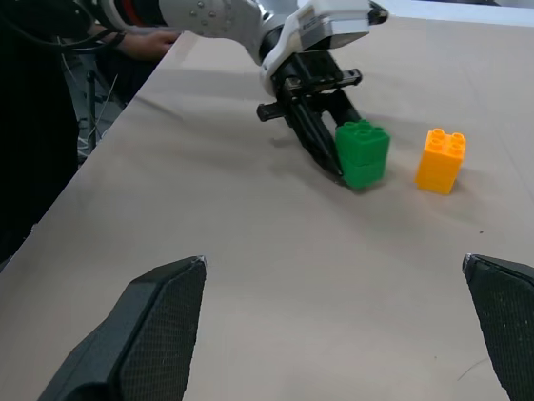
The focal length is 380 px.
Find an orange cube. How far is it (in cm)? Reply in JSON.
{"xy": [445, 150], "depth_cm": 30.0}
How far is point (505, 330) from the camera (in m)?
0.084
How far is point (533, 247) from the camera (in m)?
0.280
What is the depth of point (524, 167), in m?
0.350
